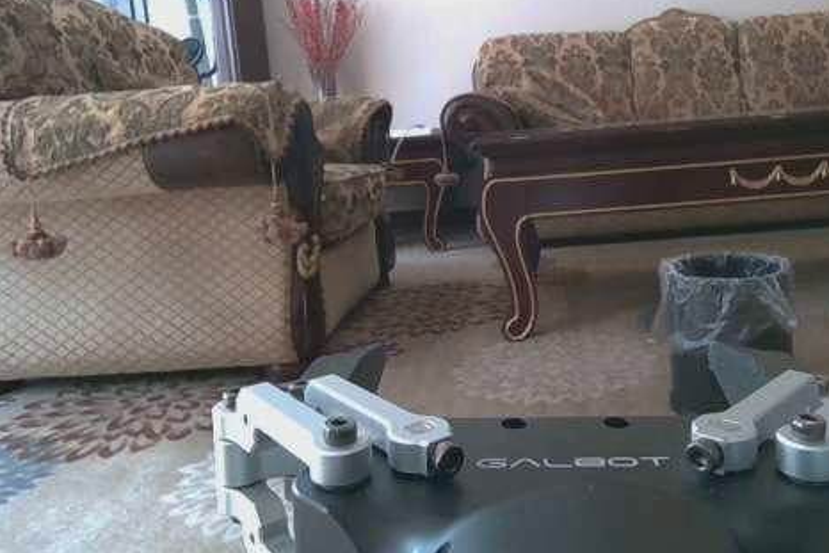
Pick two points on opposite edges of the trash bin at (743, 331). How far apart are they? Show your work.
Actual size ≈ 21.6 cm
Endpoints: (663, 335), (794, 329)
Size in the image = √((794 - 663)² + (335 - 329)²) = 131 px
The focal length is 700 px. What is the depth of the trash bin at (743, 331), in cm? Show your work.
Depth = focal length × actual size / size in the image = 700 × 21.6 / 131 = 115.4 cm
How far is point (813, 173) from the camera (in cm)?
168.9
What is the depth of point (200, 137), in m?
1.369
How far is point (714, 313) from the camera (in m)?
1.154
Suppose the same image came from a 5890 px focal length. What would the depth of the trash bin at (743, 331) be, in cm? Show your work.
Depth = focal length × actual size / size in the image = 5890 × 21.6 / 131 = 971.2 cm
